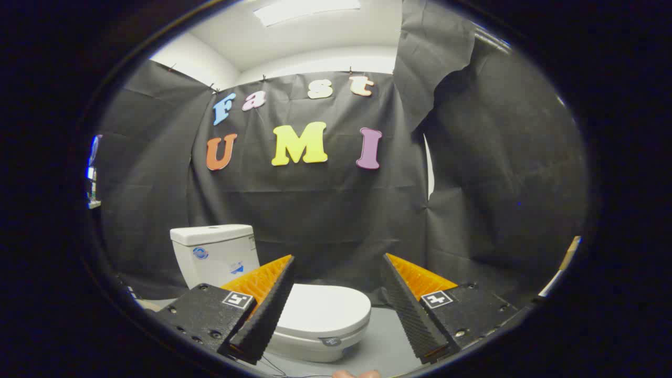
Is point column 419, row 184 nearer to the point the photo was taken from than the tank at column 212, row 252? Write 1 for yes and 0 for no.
0
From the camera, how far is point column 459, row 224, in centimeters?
59.4 cm
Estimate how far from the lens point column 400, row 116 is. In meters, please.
1.033 m
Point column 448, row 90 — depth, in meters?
0.453 m
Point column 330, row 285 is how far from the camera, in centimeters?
110.4 cm
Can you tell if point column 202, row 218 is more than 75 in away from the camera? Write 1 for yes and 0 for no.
0
